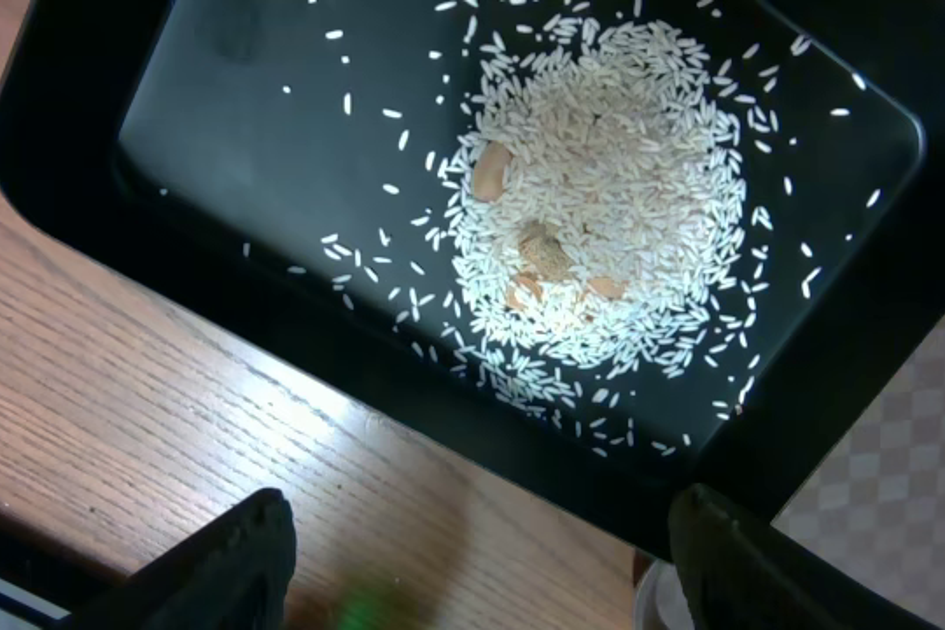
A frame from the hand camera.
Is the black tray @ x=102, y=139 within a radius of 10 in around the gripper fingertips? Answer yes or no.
yes
